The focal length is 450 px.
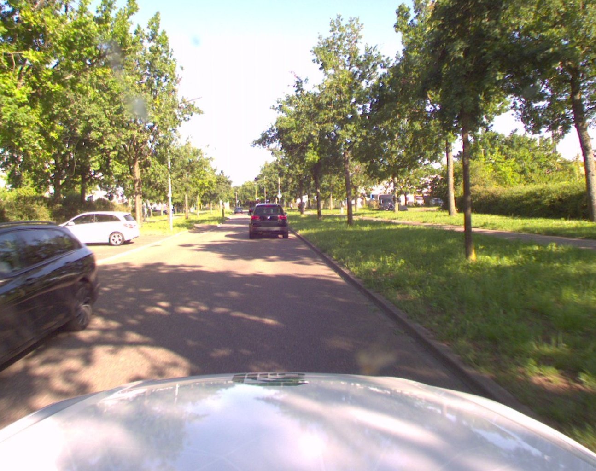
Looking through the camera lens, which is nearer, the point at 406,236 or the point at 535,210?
the point at 406,236

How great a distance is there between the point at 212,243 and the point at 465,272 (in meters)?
13.0

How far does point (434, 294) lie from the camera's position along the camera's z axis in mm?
6479

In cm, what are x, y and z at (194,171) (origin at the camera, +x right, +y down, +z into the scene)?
(-1137, -681, 4690)

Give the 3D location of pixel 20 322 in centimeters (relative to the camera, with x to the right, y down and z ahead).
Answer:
(-271, 84, 421)

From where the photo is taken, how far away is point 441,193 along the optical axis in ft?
162

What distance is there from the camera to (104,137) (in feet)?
90.4

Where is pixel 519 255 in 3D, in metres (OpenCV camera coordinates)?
(4.43, 0.37, 9.51)

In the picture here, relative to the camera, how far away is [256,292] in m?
8.08

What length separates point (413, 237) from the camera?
1524cm

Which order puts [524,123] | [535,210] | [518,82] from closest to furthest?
[518,82] < [524,123] < [535,210]

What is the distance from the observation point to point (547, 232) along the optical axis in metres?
15.7

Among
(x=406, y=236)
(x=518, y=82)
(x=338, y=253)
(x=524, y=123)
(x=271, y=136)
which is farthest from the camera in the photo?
(x=271, y=136)

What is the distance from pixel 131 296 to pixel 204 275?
7.76 feet

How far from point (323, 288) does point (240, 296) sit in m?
1.55

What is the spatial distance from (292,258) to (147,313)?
7210 mm

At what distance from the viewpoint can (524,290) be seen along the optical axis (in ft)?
21.5

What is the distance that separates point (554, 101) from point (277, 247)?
1108 cm

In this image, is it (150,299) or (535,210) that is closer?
(150,299)

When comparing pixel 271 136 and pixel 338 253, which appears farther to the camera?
pixel 271 136

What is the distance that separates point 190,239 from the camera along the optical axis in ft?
75.4

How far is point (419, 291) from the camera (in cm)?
703

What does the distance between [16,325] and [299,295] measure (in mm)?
4508
